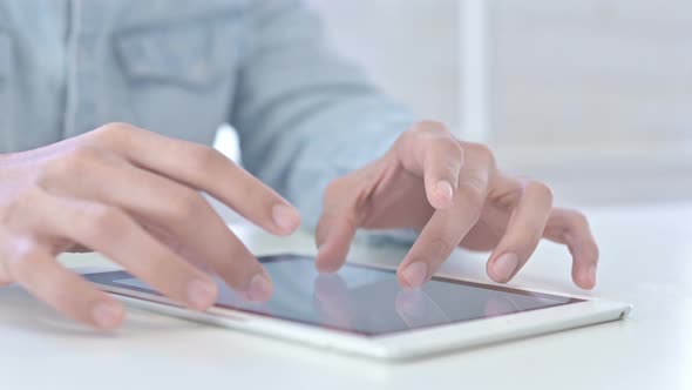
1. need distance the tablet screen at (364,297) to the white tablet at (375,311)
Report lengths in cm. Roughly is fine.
5 cm
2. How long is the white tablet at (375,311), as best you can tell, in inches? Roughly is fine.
10 in
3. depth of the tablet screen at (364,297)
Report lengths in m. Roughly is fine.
0.73 m
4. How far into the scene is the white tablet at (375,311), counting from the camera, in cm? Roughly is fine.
69 cm
